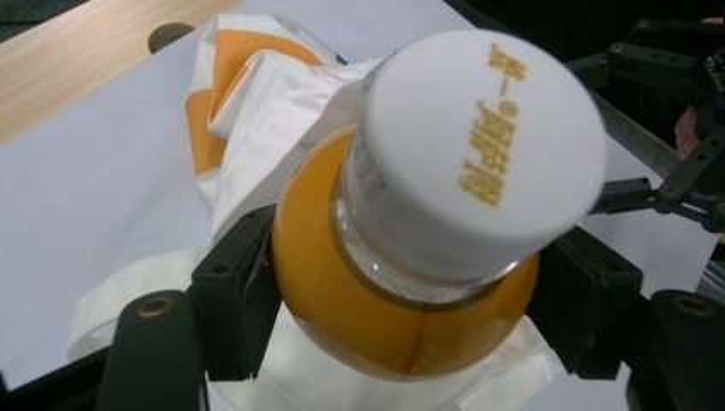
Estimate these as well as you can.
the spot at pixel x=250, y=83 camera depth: 22.4 centimetres
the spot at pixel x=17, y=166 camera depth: 26.8 centimetres
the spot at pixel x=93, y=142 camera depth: 28.4 centimetres
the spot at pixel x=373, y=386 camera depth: 22.4 centimetres
